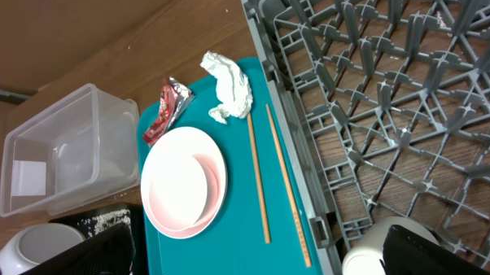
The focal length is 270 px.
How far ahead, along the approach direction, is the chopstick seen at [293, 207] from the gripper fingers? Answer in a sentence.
In the pointing direction, the distance still to close between the jaws and the chopstick seen at [293, 207] is 0.225 m.
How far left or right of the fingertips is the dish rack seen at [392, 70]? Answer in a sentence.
The left-right offset of the dish rack with respect to the end effector is 0.174 m to the right.
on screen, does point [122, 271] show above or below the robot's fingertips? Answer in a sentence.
Point [122, 271] appears below the robot's fingertips in the picture.
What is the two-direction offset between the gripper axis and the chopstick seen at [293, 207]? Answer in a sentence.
To center the chopstick seen at [293, 207] on the tool axis, the gripper moves 0.049 m to the right and 0.165 m down.
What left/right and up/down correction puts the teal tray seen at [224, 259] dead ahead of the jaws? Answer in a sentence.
In the wrist camera view, aligning the jaws with the teal tray takes a move of 0.053 m to the left and 0.263 m down.
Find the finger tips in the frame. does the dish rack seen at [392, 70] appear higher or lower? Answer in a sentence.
The dish rack seen at [392, 70] is higher in the frame.
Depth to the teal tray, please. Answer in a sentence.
In this image, the depth of the teal tray is roughly 0.407 m.
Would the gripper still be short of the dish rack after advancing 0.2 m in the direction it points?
yep
